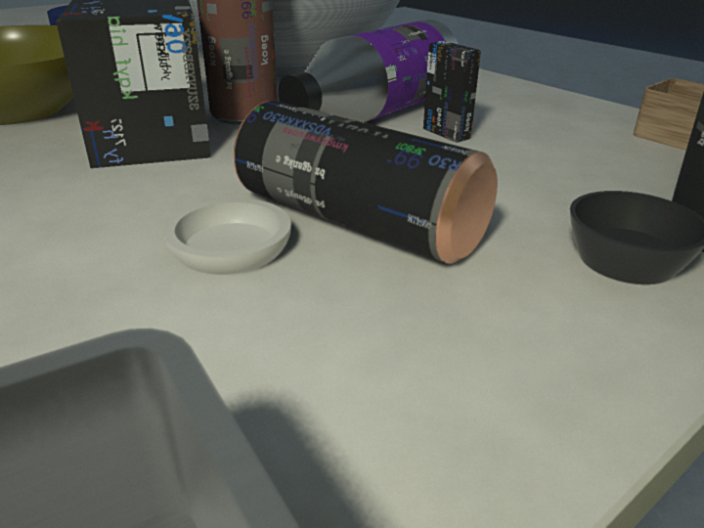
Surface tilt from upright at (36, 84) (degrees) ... 35 degrees
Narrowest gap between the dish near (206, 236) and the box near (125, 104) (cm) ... 9 cm
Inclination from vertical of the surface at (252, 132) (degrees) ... 40 degrees
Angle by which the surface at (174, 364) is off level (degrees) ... 0 degrees
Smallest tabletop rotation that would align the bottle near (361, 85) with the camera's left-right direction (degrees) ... 48 degrees
